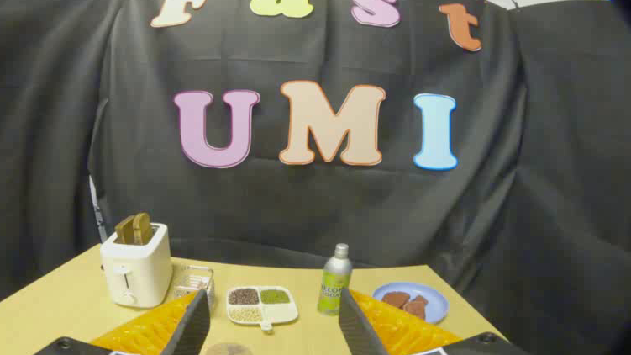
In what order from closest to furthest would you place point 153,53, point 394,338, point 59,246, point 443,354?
point 443,354 < point 394,338 < point 59,246 < point 153,53

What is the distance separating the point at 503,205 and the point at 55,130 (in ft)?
5.440

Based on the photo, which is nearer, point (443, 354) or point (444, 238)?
point (443, 354)

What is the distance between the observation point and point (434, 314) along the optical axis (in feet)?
1.676

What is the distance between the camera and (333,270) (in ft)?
1.731

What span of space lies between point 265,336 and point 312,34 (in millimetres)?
982

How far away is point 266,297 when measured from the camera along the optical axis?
22.60 inches

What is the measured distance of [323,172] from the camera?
877 millimetres

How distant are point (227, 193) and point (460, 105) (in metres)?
0.898

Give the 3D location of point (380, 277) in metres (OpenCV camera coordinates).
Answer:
(0.192, 0.323, 0.728)

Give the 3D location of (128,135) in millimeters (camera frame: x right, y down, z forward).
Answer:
(-643, -175, 791)

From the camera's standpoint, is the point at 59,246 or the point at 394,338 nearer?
the point at 394,338

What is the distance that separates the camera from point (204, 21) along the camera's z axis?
782mm

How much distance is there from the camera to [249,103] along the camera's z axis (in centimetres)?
82.9

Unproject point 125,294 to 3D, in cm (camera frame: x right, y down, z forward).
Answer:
(-38.1, 27.5, 41.6)

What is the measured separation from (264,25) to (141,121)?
0.572 meters

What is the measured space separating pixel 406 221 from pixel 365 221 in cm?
14.8

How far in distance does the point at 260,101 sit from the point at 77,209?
789 mm

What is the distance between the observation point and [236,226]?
34.57 inches

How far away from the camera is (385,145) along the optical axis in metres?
0.884

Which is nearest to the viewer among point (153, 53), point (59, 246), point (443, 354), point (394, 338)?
point (443, 354)

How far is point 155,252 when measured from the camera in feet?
1.553
